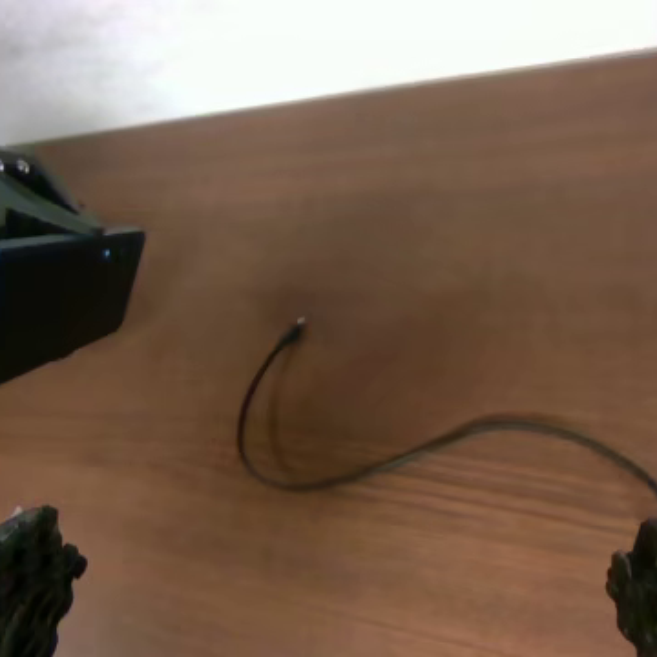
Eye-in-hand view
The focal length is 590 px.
- How distant is the phone at (50, 289) from the gripper fingertips? Tell me briefly.
- Distance from the fingertips to the phone at (50, 289): 0.271 m.
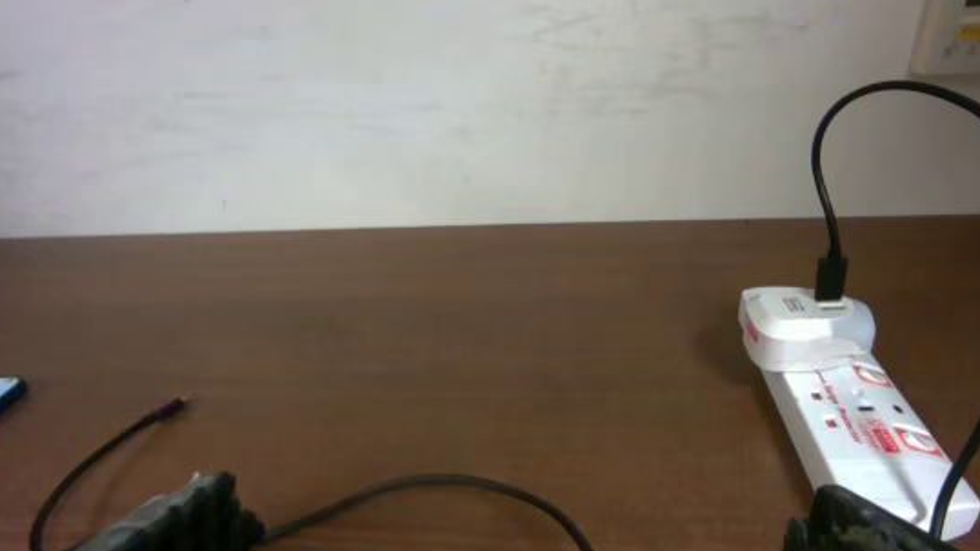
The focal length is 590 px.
- How distant is the white adapter at (862, 439) from the gripper fingertips? Reply in plain English.
- Distance from the fingertips to the white adapter at (862, 439): 0.271 m.
